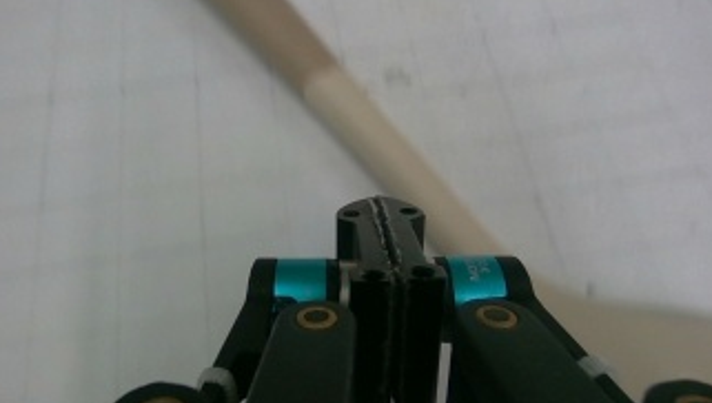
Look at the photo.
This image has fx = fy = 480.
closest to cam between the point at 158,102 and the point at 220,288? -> The point at 220,288
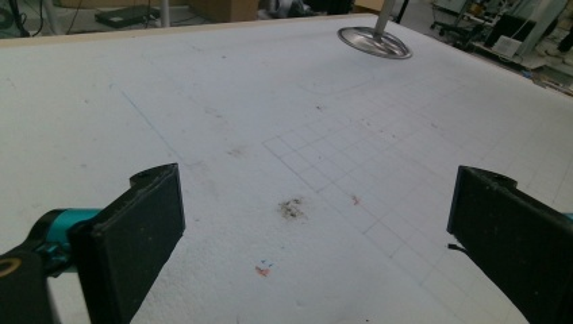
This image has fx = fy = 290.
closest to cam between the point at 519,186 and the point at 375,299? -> The point at 375,299
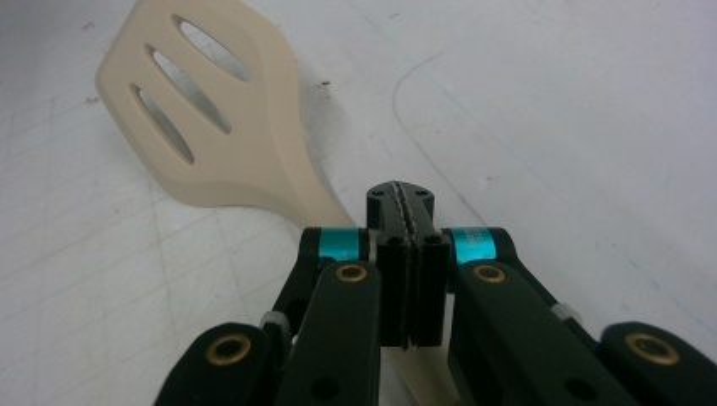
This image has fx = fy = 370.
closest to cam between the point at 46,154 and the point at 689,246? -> The point at 689,246
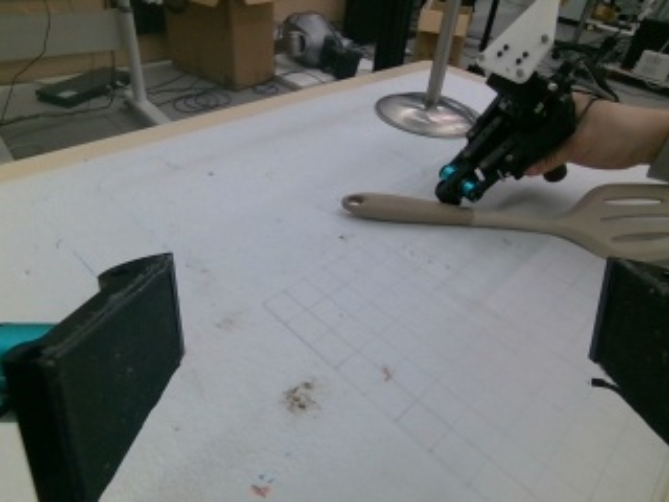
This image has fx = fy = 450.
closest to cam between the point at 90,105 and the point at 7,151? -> The point at 7,151
